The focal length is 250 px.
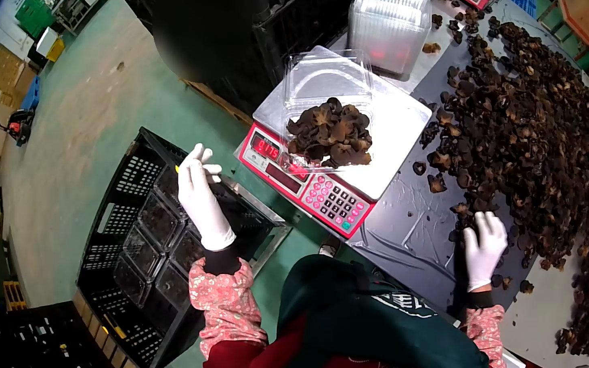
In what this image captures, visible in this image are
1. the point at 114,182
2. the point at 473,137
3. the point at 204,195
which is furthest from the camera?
the point at 114,182

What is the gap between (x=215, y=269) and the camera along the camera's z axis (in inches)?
13.16

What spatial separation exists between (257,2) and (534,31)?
108.3 centimetres

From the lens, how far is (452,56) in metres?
0.537

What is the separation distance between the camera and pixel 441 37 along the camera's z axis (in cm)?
55.9

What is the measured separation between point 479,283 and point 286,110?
517 millimetres

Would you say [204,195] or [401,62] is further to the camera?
[401,62]

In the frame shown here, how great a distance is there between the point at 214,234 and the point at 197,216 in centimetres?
3.5

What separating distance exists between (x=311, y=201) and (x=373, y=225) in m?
0.147

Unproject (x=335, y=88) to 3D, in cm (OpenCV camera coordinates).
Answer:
(7.6, -18.8, 45.6)

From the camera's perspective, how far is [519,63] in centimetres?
47.4

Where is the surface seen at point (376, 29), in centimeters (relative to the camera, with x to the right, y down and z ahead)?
(16.4, -33.6, 43.7)

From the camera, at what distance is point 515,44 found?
1.662ft

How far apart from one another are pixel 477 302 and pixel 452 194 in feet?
0.930

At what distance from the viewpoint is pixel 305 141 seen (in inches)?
15.98

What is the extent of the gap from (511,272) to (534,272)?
0.322ft

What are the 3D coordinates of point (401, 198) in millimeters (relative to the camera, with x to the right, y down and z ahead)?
(231, 31, 502)

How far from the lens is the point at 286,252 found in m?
1.293

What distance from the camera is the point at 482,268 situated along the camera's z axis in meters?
0.363

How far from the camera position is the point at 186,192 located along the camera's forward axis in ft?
1.072

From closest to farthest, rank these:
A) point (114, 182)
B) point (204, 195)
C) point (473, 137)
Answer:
point (204, 195) → point (473, 137) → point (114, 182)

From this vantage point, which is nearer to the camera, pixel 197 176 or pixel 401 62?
pixel 197 176
